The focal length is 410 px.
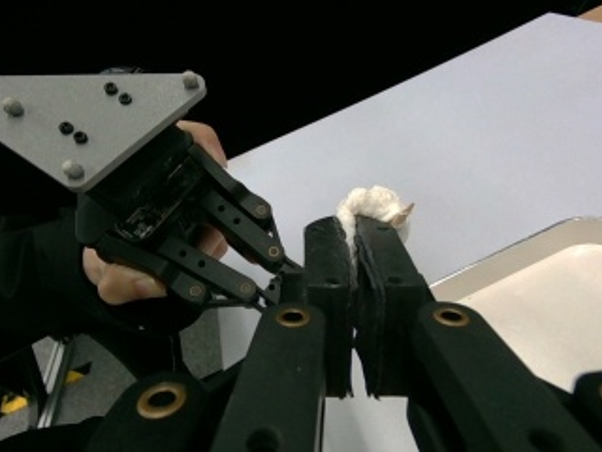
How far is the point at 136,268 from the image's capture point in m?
0.19

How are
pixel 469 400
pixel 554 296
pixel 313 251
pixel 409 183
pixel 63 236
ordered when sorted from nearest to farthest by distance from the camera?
pixel 469 400
pixel 313 251
pixel 554 296
pixel 63 236
pixel 409 183

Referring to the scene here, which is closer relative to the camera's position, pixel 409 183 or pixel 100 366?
pixel 409 183

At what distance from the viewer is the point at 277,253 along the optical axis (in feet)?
0.61

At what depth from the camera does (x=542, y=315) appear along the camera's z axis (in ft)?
0.77

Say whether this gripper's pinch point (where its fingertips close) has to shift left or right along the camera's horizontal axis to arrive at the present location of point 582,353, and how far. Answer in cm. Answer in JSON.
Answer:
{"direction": "right", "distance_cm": 13.7}

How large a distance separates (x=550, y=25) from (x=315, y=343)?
0.60 m

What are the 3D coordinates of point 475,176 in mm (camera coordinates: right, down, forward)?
(150, -43, 348)

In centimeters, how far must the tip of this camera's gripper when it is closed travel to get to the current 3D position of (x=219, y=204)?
9.9

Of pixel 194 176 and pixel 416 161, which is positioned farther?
pixel 416 161

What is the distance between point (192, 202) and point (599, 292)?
0.23m

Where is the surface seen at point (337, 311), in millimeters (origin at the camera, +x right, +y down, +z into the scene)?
(7, 17, 80)

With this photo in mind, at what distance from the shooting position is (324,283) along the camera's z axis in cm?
8.0

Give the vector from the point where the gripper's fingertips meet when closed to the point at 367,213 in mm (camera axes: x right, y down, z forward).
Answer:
(8, -10, 7)

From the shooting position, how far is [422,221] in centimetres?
33.0

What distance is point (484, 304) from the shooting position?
253 mm

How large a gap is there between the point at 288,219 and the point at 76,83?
0.871 ft

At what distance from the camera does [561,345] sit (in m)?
0.22

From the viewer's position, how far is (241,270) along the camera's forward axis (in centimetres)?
37.2

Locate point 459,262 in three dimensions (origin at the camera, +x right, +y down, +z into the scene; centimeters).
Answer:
(11.2, 2.6, 28.6)

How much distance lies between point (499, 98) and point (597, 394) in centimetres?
43.4

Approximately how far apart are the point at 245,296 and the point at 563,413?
14.3 centimetres

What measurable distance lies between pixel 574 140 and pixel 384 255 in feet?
1.09

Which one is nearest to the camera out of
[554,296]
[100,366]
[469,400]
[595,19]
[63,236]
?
[469,400]

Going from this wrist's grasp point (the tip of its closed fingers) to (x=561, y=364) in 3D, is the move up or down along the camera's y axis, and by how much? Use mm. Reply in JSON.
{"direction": "down", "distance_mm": 66}

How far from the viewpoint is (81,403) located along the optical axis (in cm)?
155.3
